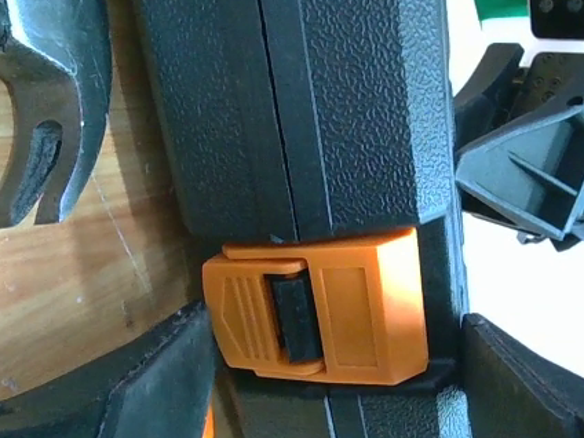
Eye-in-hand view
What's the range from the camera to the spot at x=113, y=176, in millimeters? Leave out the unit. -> 139
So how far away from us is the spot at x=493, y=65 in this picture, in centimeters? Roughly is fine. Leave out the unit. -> 30
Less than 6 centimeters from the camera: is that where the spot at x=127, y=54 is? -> No.
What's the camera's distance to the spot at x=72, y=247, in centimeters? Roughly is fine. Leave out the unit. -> 13
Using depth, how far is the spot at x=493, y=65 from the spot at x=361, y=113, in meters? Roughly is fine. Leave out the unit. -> 0.23
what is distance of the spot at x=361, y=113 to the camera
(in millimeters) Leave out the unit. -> 109
